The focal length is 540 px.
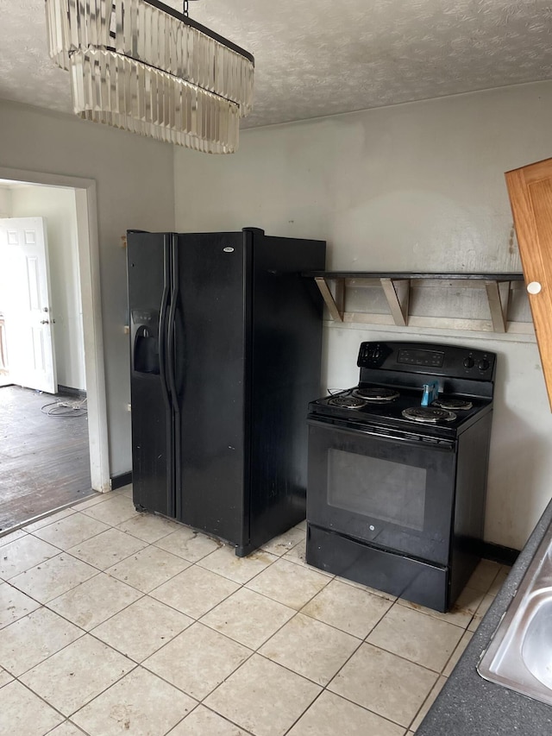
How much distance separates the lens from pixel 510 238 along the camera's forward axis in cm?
253

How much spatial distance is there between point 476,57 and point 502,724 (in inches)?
86.9

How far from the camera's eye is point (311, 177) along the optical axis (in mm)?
3107

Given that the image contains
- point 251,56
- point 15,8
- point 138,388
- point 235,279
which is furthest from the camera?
point 138,388

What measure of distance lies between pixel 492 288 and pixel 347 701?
5.65ft

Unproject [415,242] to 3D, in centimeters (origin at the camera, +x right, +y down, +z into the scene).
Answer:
(72, -65, 281)

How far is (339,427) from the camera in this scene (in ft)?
8.18

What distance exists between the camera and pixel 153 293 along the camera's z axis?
2.91m

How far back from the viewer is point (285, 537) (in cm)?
302

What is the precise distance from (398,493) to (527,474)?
73 cm

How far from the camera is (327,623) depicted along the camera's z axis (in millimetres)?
2293

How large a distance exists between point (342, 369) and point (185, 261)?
3.58 ft

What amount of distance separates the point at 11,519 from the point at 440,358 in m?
2.56

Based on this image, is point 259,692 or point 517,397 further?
point 517,397

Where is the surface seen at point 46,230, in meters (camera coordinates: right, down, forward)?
(-2.35, -1.40, 5.55)

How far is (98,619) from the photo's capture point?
230 cm

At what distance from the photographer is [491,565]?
274cm

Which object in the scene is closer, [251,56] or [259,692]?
[251,56]

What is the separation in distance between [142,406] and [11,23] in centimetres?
187

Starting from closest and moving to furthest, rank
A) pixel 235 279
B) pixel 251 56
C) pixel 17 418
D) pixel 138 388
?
pixel 251 56
pixel 235 279
pixel 138 388
pixel 17 418

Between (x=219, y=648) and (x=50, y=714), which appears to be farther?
(x=219, y=648)

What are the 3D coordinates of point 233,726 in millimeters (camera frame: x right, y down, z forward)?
(-140, 1170, 1778)

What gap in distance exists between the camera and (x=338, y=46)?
2.01 m
